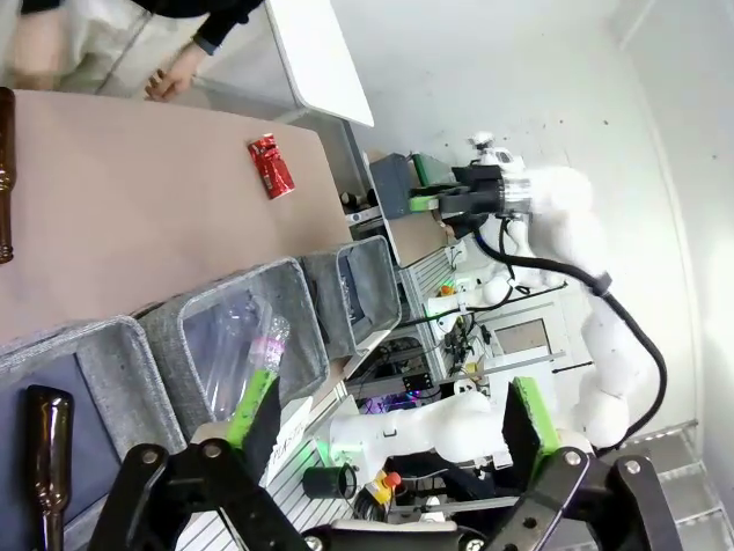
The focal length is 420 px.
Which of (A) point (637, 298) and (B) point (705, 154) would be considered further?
(A) point (637, 298)

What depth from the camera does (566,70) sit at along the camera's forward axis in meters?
3.06

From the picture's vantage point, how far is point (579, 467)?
9.5cm

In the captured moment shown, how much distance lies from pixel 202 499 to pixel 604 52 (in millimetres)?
4030

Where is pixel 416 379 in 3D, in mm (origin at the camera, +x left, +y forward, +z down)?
(-269, 2235, 564)

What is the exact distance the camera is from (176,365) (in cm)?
43.8

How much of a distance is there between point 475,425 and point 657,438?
12.633 feet

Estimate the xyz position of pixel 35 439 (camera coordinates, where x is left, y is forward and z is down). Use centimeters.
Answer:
(31.5, 28.7, 15.4)

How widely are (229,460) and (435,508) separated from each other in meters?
1.27

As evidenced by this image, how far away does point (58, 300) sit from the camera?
0.39 meters

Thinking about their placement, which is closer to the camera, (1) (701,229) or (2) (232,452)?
(2) (232,452)

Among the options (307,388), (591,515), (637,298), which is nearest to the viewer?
(591,515)

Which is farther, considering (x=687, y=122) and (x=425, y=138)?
(x=425, y=138)

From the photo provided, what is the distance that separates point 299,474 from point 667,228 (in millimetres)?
3598

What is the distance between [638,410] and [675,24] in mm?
3418

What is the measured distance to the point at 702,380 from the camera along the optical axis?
2942 mm

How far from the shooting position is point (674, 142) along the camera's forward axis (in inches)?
101.64

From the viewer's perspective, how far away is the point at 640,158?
9.817ft

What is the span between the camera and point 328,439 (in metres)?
1.01

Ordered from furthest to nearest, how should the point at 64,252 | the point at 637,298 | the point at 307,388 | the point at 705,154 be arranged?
the point at 637,298
the point at 705,154
the point at 307,388
the point at 64,252

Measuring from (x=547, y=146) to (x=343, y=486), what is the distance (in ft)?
10.99

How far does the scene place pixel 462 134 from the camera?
11.684ft

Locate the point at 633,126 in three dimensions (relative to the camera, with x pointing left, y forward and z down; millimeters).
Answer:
(-2298, 2954, -1288)
